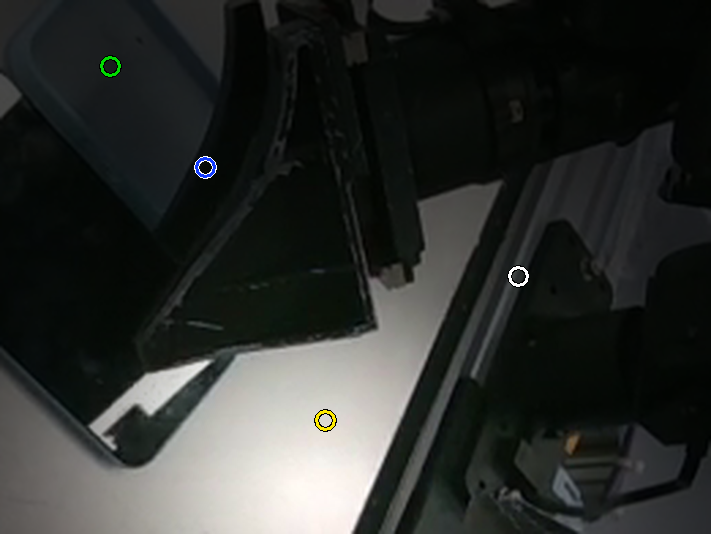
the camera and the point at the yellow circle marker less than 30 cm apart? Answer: No.
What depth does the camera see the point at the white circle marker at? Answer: 63.3 cm.
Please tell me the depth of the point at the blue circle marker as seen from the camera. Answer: 39.5 cm.
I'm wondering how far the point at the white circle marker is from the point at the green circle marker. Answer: 29.2 cm.
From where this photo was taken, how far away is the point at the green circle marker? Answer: 42.8 cm.
